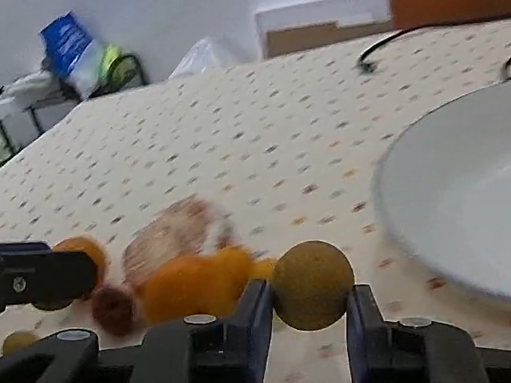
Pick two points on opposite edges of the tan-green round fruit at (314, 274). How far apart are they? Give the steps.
Physical size ≈ 2.2 cm
Edges: (296, 328), (325, 242)
Size in the image = √((325 − 296)² + (328 − 242)²) = 91 px
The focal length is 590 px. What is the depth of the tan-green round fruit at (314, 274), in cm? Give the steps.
Distance from the camera = focal length × physical size / size in the image = 590 × 2.2 / 91 = 14.3 cm
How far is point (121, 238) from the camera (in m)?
0.38
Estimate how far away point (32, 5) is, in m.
2.02
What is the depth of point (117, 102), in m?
0.66
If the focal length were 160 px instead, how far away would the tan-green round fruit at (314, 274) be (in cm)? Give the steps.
Distance from the camera = focal length × physical size / size in the image = 160 × 2.2 / 91 = 3.9 cm
